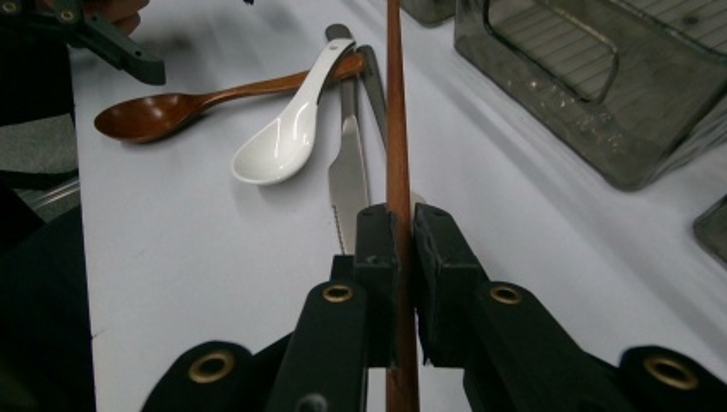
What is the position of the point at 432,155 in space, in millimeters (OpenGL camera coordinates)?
(39, 29, -211)

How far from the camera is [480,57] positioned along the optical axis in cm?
23.0

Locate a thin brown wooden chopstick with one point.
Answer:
[396, 103]

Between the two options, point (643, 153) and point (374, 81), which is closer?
point (643, 153)

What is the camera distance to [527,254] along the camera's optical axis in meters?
0.17

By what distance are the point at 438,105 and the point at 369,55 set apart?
0.07 m

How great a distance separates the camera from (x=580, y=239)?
172 mm

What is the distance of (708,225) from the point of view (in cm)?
15.5

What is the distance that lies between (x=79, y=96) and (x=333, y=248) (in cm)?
25.9

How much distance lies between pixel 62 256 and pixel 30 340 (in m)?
0.06

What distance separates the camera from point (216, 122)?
10.03 inches

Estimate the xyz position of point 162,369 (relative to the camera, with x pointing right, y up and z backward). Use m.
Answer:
(-0.093, -0.076, -0.171)

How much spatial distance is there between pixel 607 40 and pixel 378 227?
5.27 inches

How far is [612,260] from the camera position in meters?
0.17

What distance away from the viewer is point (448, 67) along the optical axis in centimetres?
24.7

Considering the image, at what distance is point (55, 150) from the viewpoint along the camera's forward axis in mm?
1203

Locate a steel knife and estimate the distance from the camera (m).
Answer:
[347, 181], 0.207 m

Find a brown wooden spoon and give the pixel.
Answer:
[172,109]

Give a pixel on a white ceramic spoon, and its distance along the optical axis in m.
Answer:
(282, 136), 0.221 m

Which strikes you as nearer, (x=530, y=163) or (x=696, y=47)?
(x=696, y=47)
